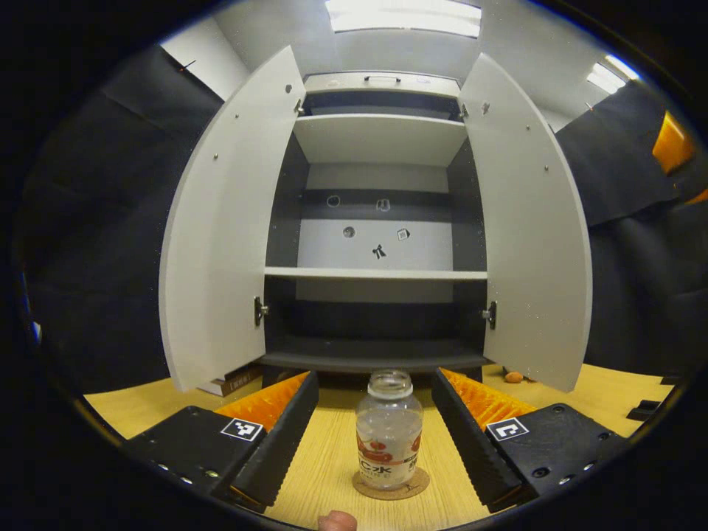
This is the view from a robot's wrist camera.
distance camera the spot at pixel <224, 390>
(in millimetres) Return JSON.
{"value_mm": 395}
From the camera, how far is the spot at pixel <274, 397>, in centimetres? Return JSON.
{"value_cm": 10.6}
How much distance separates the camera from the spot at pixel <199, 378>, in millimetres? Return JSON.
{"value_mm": 218}
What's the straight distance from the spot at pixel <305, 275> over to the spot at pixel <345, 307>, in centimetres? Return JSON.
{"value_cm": 27.0}
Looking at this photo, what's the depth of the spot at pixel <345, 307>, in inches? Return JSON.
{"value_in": 25.9}
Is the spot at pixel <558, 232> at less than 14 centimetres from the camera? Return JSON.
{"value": false}
